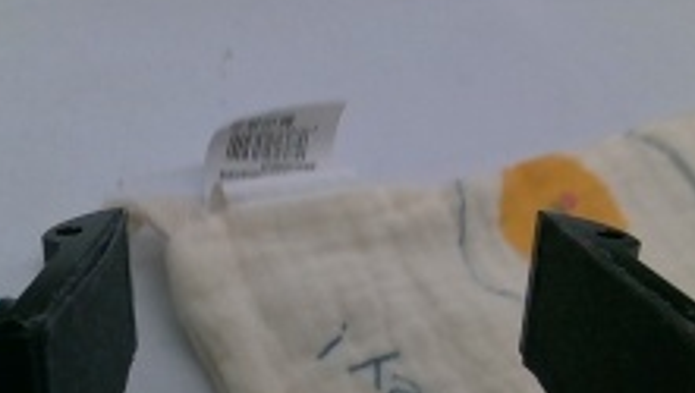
Q1. Which object has the greater depth, the spot at pixel column 602, row 89 or the spot at pixel column 413, row 315?
A: the spot at pixel column 413, row 315
B: the spot at pixel column 602, row 89
A1. B

Q2. So how far away from us is the spot at pixel column 366, row 165 in this picture?
A: 1236 millimeters
B: 331 millimeters
C: 171 millimeters
D: 640 millimeters
A2. C

Q3. distance camera the spot at pixel column 306, row 177
A: 568 millimeters
B: 305 millimeters
C: 1058 millimeters
D: 164 millimeters
A3. D

Q4. What distance separates the spot at pixel column 202, row 344 from the camera?
A: 130 millimeters
B: 282 millimeters
C: 60 millimeters
A4. A

Q5. Taking 90 millimeters as the threshold, is the spot at pixel column 306, row 350 beyond it from the camera?
A: No
B: Yes
A5. B

